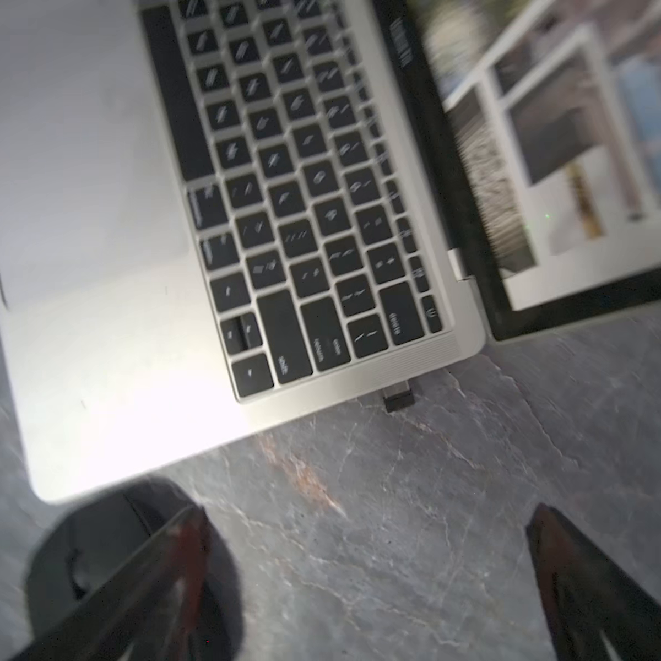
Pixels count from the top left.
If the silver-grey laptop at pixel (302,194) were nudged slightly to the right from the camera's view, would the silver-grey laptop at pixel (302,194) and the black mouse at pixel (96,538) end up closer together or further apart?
further apart
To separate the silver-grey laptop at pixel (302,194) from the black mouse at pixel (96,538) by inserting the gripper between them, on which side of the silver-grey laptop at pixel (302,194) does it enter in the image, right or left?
left
